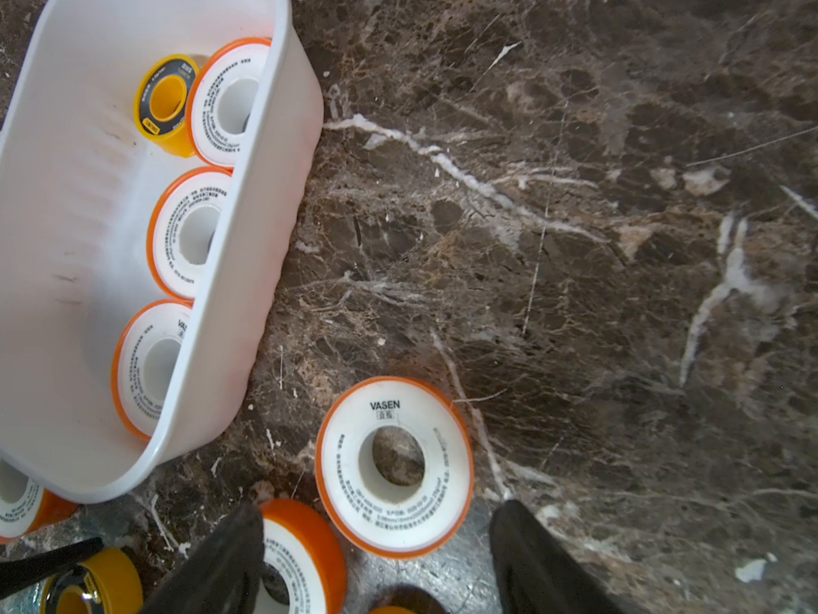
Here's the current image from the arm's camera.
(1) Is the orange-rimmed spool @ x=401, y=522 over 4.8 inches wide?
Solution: nope
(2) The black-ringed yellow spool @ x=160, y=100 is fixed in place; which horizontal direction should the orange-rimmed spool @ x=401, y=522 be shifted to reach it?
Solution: left
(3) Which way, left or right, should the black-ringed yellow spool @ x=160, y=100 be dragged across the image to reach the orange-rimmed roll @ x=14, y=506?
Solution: left
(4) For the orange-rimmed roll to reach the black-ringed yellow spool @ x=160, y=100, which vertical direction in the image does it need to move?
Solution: up
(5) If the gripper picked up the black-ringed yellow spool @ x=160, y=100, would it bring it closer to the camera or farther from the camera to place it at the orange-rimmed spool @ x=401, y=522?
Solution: closer
